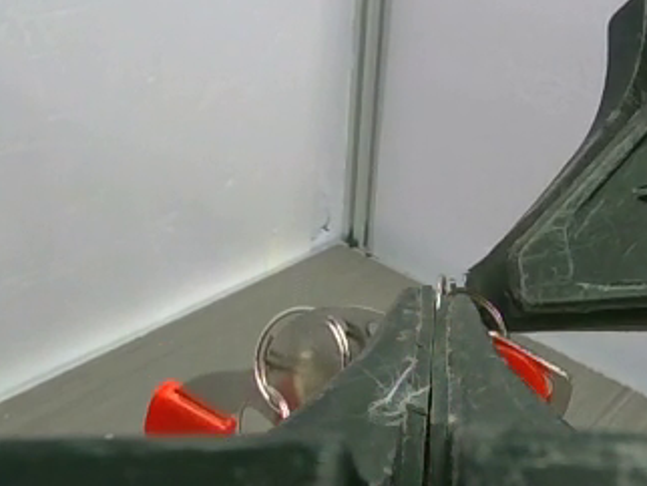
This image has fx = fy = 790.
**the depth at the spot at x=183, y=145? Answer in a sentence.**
The estimated depth of the spot at x=183, y=145 from the camera is 813 mm.

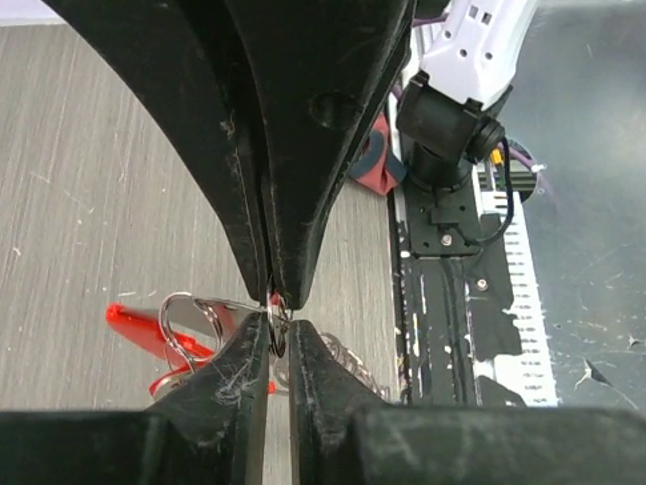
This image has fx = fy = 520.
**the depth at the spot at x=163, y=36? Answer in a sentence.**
The estimated depth of the spot at x=163, y=36 from the camera is 70 mm.

